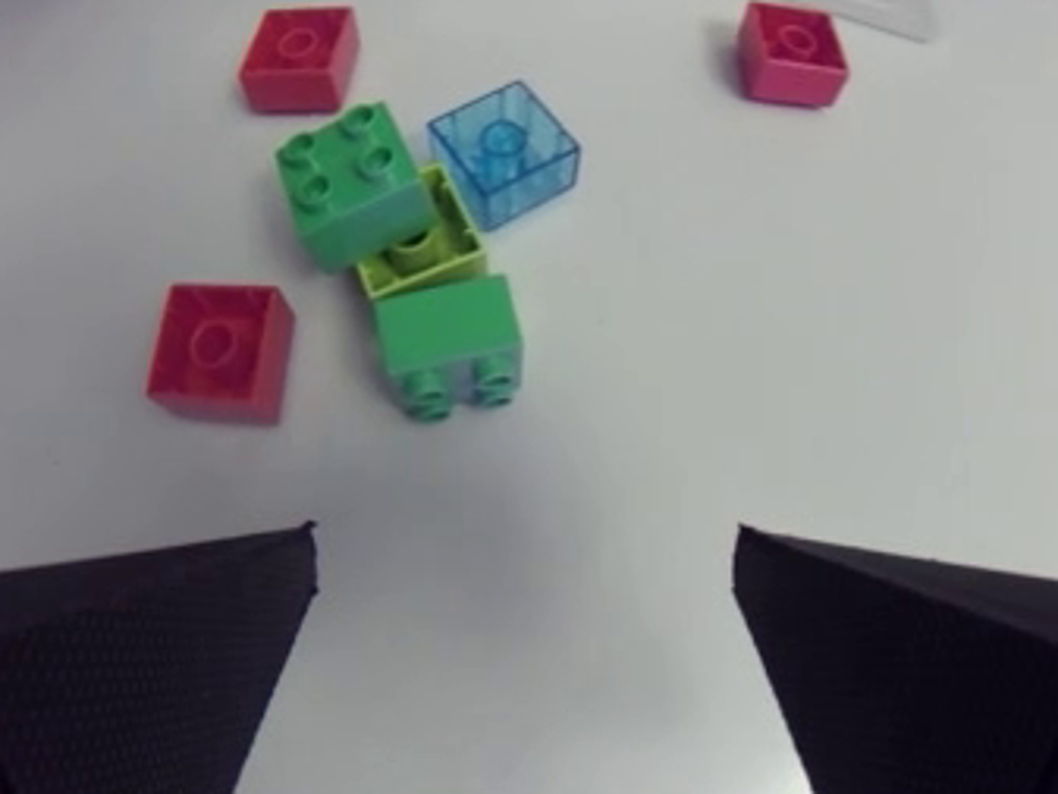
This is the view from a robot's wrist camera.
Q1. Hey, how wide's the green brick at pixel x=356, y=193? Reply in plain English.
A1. 3.1 cm or so.

